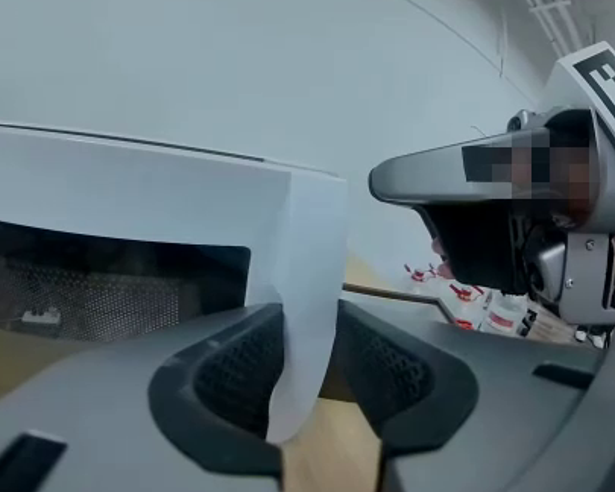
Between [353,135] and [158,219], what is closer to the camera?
[158,219]

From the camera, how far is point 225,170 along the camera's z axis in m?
0.086

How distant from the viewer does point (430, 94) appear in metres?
1.214

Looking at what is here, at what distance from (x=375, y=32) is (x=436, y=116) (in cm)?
70.9

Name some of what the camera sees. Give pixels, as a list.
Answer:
- door [97,217]

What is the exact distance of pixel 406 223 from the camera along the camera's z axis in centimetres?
150.3

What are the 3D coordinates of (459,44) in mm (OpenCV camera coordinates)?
(1215, -1488, 1141)

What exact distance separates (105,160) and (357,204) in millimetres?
1321

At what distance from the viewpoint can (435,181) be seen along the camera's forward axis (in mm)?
106

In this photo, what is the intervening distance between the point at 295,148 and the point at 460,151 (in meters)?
1.069

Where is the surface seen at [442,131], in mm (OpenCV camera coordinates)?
(981, -779, 1358)

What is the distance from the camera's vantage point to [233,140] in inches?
37.17

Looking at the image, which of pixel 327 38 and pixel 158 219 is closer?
pixel 158 219

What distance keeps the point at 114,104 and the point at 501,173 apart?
4.078 ft

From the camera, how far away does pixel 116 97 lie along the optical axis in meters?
0.682

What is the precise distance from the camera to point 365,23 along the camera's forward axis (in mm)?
890

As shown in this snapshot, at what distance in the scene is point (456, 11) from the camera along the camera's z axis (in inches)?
40.05

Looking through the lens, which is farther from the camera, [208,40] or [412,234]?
[412,234]
